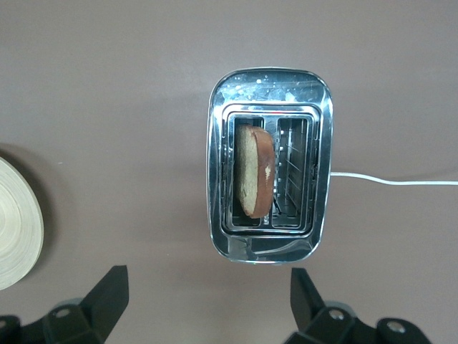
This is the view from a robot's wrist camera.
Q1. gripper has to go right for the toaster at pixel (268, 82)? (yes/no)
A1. Yes.

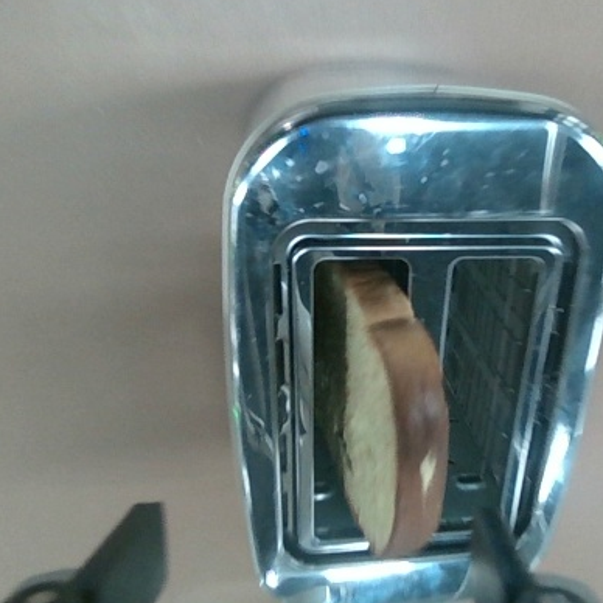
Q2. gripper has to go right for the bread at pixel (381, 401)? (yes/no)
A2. Yes.

